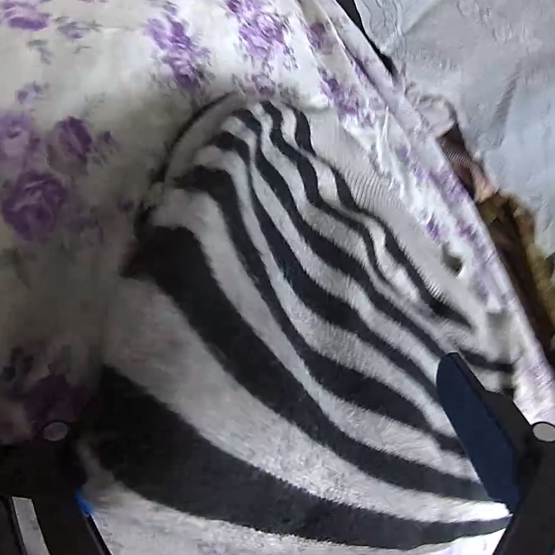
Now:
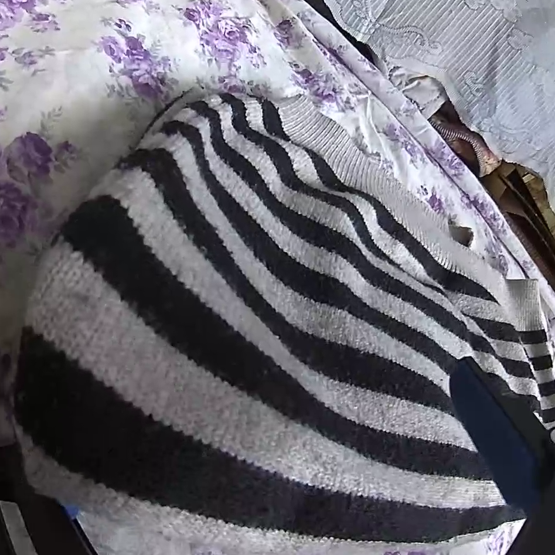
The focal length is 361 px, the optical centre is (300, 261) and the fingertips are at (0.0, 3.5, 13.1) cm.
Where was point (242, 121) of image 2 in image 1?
[278, 132]
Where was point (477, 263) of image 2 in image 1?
[462, 292]
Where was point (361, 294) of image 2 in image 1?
[366, 319]
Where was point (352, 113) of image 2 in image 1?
[370, 130]
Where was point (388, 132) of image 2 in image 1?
[400, 153]
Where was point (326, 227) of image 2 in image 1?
[342, 251]
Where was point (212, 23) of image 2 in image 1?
[252, 16]
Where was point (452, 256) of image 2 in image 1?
[442, 285]
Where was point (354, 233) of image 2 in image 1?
[365, 258]
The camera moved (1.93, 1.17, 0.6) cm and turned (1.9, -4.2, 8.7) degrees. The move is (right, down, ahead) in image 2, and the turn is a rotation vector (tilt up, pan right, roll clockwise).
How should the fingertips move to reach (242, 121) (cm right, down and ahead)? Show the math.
Same point in image 1: (278, 132)
Lens distortion: small
With the camera's turn undone = (278, 132) rotated by (-1.9, 4.2, -8.7) degrees = (286, 148)
Parallax in x = 286 - 242 = 44 px
Pixels from centre = 286 - 300 = -14 px
Depth = (focal length * move right - pixels from centre * move ahead) / parallax = (361 * 1.93 - (-14) * 0.6) / 44 = (696.73 - (-8.4)) / 44 = 705.13 / 44 = 16.0 cm
Right of the camera ≈ -2.7 cm
Down from the camera ≈ -6.6 cm
From the fingertips = (right, down, depth) - fingertips = (-2.7, -6.6, 16.0) - (0.0, 3.5, 13.1) = (-2.7, -10.1, 2.9) cm
Between the fingers? no
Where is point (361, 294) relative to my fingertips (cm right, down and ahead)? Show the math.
Same point in image 1: (366, 319)
Lens distortion: small
With the camera's turn undone = (366, 319) rotated by (-1.9, 4.2, -8.7) degrees = (403, 319)
Parallax in x = 403 - 361 = 42 px
Pixels from centre = 403 - 300 = 103 px
Depth = (focal length * move right - pixels from centre * move ahead) / parallax = (361 * 1.93 - 103 * 0.6) / 42 = (696.73 - 61.8) / 42 = 634.93 / 42 = 15.1 cm
Right of the camera = (x - centre x) * depth / focal length = (361 - 300) * 15.1 / 361 = 2.6 cm
Down from the camera = (y - centre y) * depth / focal length = (294 - 261) * 15.1 / 361 = 1.4 cm
From the fingertips = (right, down, depth) - fingertips = (2.6, 1.4, 15.1) - (0.0, 3.5, 13.1) = (2.6, -2.1, 2.0) cm
Between the fingers? no
